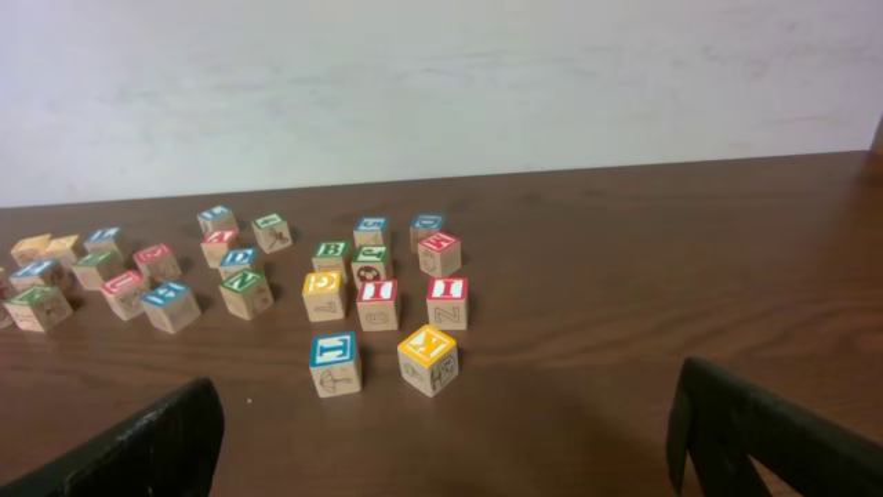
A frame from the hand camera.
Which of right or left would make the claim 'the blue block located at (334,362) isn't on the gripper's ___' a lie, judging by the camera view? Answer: left
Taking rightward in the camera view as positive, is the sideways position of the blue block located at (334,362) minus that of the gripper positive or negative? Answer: negative
